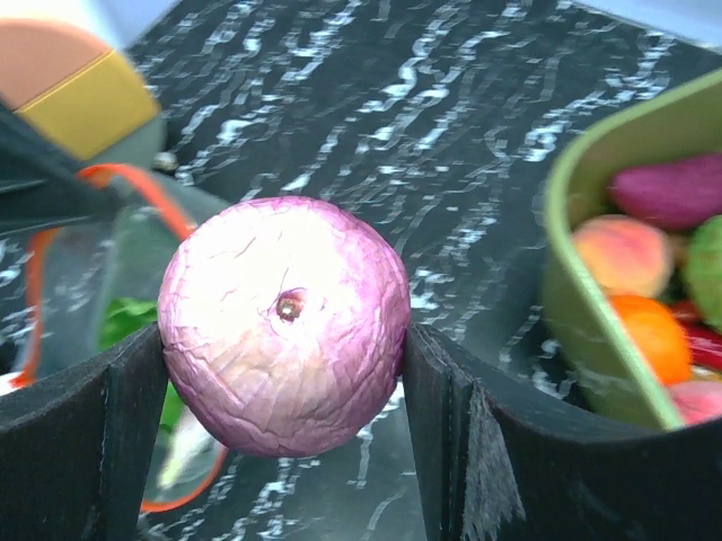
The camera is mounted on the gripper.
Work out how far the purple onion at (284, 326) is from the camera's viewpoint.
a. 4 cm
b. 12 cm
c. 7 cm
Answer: b. 12 cm
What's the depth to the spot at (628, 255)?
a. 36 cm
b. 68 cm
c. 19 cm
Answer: a. 36 cm
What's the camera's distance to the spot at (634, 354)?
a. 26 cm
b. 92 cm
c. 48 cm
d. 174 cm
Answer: a. 26 cm
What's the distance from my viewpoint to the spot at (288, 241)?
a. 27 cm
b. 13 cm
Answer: b. 13 cm
